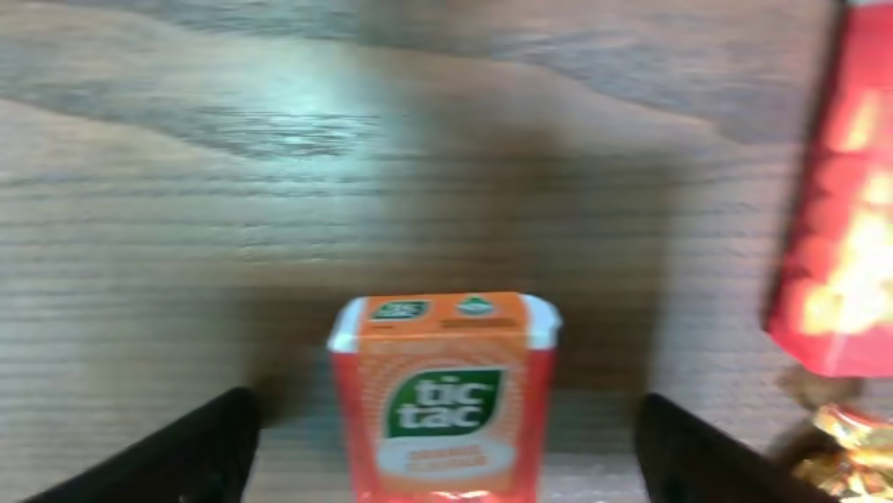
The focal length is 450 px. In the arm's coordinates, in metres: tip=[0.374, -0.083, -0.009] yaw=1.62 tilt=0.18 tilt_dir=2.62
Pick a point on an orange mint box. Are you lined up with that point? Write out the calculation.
Orange mint box: at (445, 398)
Spot straight below the gripper: (437, 420)
Error right in the picture: about 0.002 m
Error up in the picture: about 0.015 m
Picture right, in the arm's axes = (cos(yaw), sin(yaw)) = (cos(1.62), sin(1.62)) = (-0.049, 0.999)
Picture up, in the arm's axes = (-sin(yaw), cos(yaw)) = (-0.999, -0.049)
Move = error right * picture right + error up * picture up = 0.002 * (-0.049, 0.999) + 0.015 * (-0.999, -0.049) = (-0.015, 0.001) m
Target = tip + move = (0.374, -0.083) + (-0.015, 0.001) = (0.359, -0.082) m
Distance to move = sqrt((-0.015)^2 + 0.001^2) = 0.015 m
Lined up (within 0.02 m)? 0.015 < 0.02, so yes
